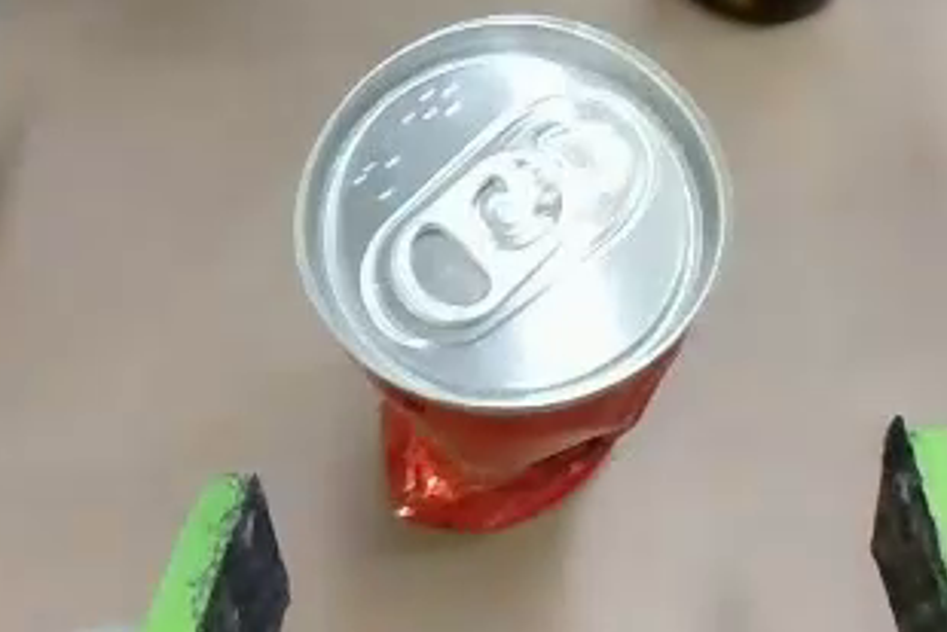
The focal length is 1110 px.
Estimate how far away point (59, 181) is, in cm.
29.6
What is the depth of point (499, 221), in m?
0.129
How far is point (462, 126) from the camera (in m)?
0.136
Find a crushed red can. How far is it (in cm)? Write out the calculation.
Pixel: (511, 196)
Edges: (334, 334), (726, 178)
Span in the image = sqrt((726 - 334)^2 + (334 - 178)^2) = 422 px
Real span: about 5.0 cm
Distance from the camera = focal length * real span / span in the image = 1110 * 5.0 / 422 = 13.2 cm
